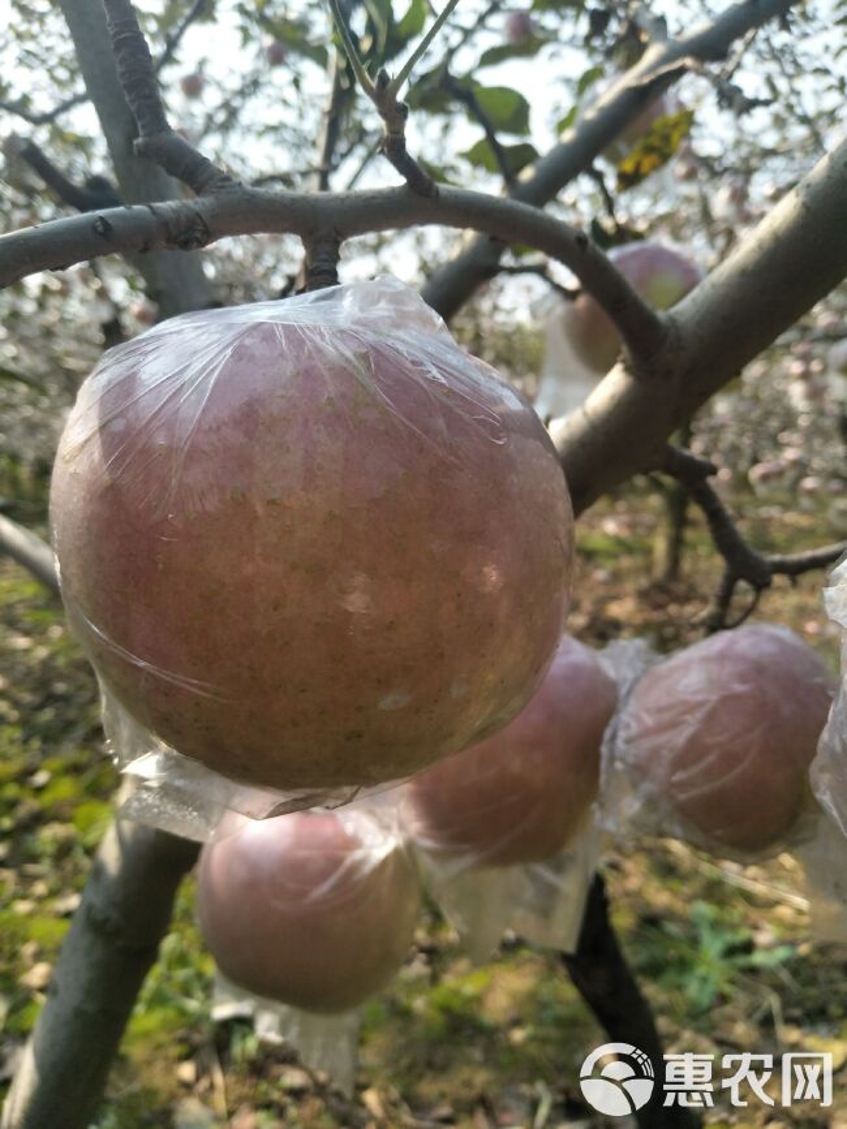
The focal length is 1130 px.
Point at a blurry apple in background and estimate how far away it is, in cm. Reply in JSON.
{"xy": [727, 736], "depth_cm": 38.1}
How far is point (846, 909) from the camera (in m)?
0.381
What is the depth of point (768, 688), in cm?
38.3
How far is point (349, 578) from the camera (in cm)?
26.2
